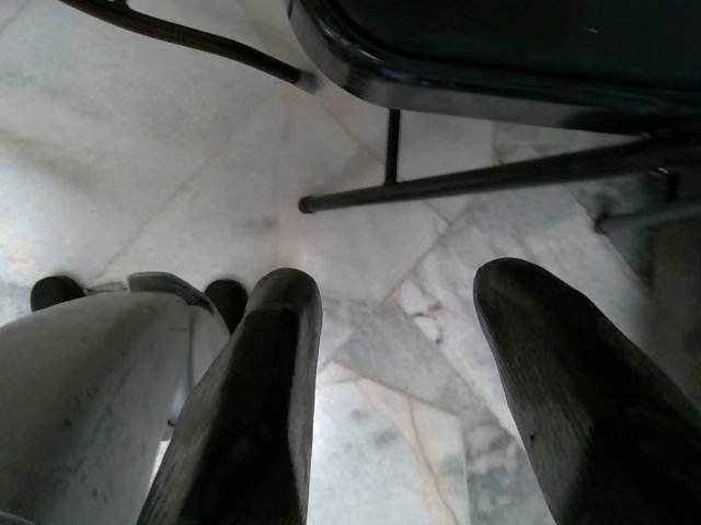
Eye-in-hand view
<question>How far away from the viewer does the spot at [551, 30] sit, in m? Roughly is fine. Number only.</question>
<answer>0.22</answer>
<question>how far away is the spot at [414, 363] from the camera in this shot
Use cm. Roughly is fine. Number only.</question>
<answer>66</answer>
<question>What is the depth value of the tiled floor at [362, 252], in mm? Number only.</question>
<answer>644</answer>
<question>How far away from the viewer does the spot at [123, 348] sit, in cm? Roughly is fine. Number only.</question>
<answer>19</answer>
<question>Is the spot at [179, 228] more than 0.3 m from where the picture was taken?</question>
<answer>yes</answer>
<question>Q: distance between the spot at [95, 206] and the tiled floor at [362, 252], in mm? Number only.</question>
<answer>373</answer>
